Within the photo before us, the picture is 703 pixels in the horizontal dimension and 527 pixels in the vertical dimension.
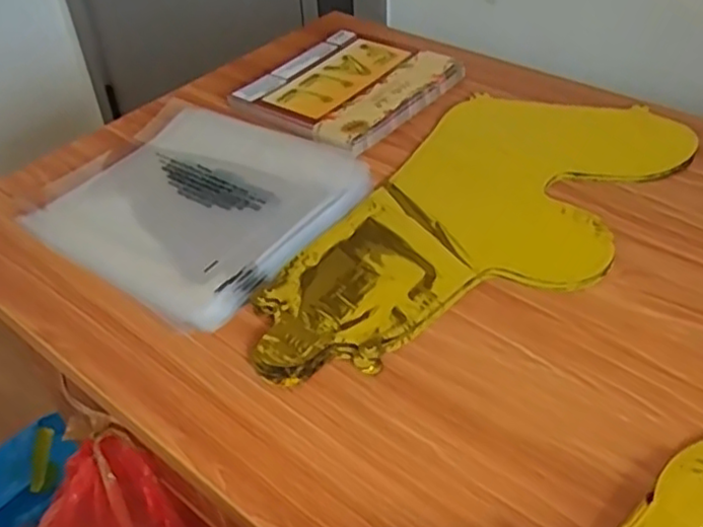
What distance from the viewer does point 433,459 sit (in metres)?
0.397

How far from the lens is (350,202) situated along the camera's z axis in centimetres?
57.1

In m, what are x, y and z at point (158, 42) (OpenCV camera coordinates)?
(-0.435, -0.500, 1.560)

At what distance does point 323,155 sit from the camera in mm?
614

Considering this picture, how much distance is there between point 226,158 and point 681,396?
0.411m

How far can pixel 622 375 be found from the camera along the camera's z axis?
1.424ft

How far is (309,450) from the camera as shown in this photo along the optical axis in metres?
0.406

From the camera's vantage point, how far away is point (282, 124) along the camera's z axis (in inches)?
25.86

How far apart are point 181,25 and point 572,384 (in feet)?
4.456

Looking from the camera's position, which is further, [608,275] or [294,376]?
[608,275]

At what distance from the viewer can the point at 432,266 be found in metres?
0.524

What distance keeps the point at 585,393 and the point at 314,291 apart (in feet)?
0.630

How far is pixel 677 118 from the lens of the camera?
2.117 ft

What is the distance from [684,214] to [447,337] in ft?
0.754

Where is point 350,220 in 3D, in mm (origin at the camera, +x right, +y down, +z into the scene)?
(-1, -35, 554)

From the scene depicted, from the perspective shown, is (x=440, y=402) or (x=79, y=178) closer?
(x=440, y=402)

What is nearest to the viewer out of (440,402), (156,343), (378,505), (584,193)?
(378,505)

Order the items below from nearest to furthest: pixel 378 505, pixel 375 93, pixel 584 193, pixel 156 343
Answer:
pixel 378 505 → pixel 156 343 → pixel 584 193 → pixel 375 93

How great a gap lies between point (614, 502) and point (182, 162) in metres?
0.442

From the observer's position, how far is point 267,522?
37.2 centimetres

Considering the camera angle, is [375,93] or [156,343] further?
[375,93]

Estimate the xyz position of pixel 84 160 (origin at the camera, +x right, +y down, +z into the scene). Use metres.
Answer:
(-0.242, -0.093, 0.627)

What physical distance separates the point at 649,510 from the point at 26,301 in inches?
17.08
